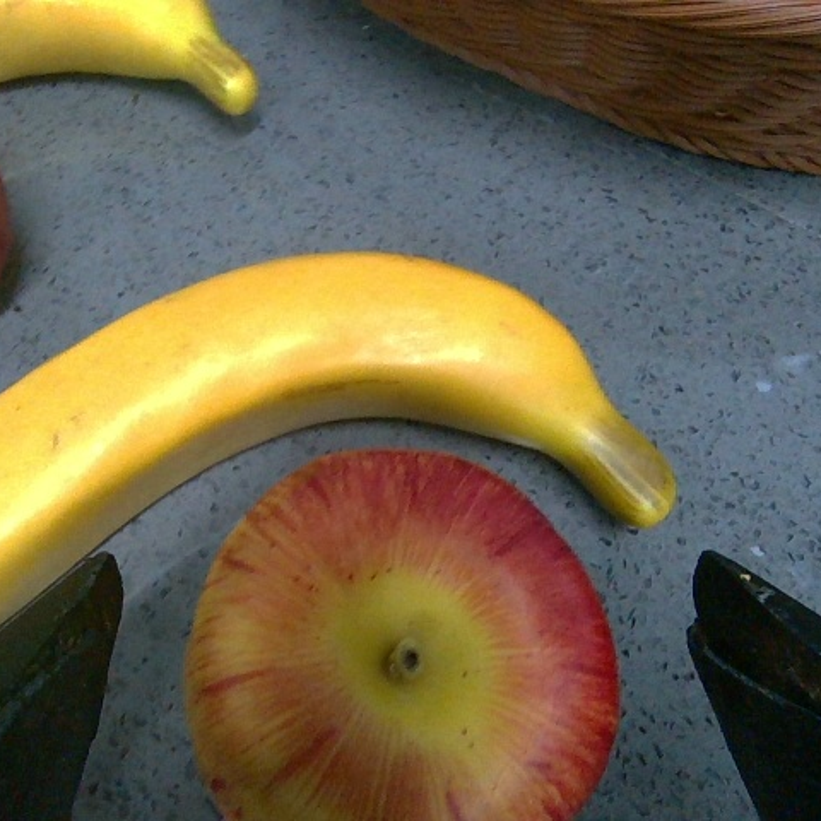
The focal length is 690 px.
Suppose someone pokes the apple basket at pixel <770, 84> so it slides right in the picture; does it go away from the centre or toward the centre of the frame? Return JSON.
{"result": "away from the centre"}

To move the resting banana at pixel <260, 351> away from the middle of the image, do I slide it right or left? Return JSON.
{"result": "left"}

